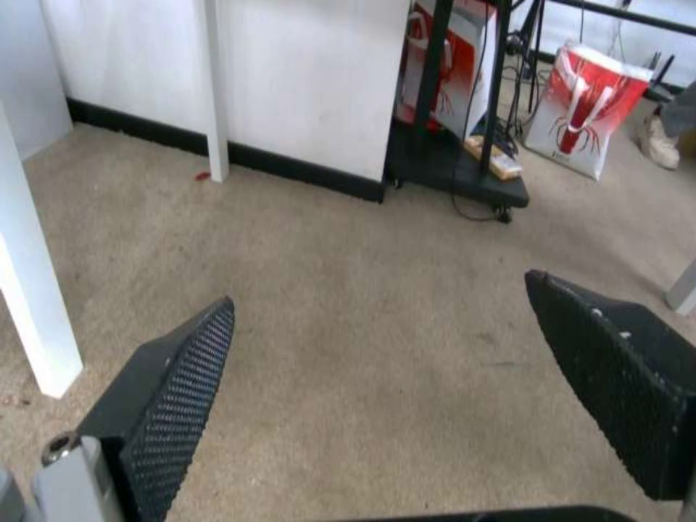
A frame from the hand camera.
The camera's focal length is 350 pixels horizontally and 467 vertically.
sensor-to-point column 241, row 259 distance: 74.5cm.
est. distance point column 9, row 293 to point column 28, row 396: 12.7cm.
range to point column 400, row 420: 56.7cm.
